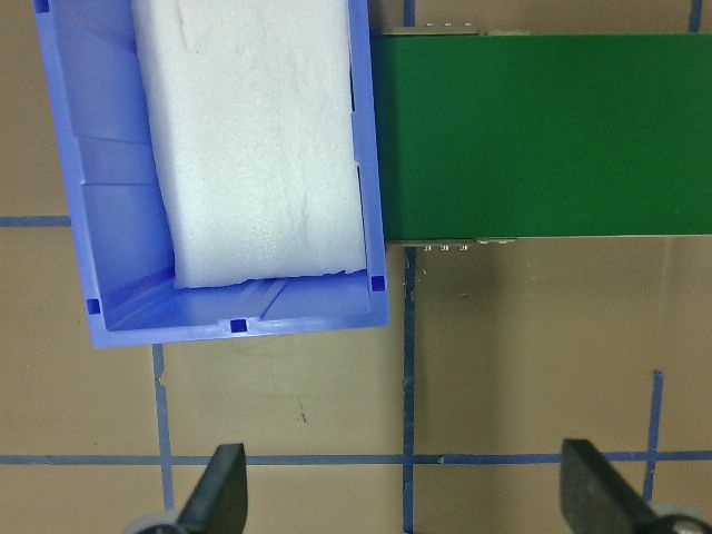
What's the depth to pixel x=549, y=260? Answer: 471 millimeters
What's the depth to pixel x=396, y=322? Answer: 481 millimeters
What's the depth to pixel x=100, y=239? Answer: 341 millimeters
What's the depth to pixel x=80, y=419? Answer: 500 millimeters
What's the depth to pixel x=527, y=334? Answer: 483 millimeters
